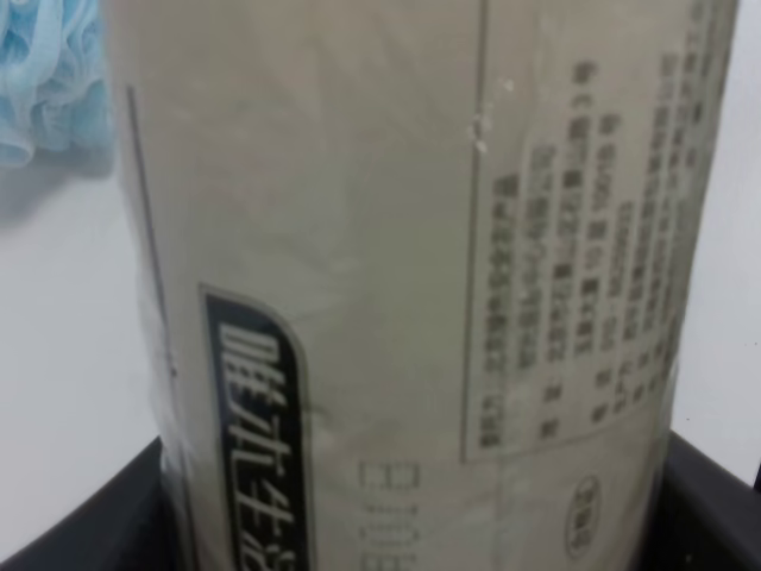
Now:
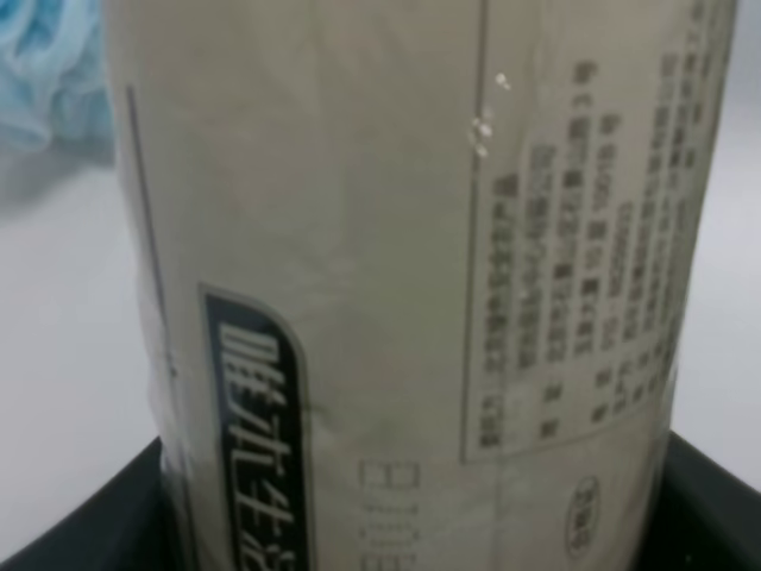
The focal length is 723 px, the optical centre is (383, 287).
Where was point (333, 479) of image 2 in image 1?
moved
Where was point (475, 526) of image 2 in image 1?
moved
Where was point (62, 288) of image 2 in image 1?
[61, 297]
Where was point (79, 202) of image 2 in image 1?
[70, 212]
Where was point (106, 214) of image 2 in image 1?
[98, 221]
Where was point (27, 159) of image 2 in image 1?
[17, 175]
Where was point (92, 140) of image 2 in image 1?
[78, 151]
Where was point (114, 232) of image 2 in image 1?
[107, 238]
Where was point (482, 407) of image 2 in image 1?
moved
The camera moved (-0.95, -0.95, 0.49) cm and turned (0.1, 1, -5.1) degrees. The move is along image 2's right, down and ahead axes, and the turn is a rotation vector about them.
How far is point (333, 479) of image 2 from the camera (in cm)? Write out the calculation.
Same point in image 1: it moved, so can't triangulate
Depth: about 7.0 cm
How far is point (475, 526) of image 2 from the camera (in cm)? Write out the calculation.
Same point in image 1: it moved, so can't triangulate
Depth: about 7.1 cm
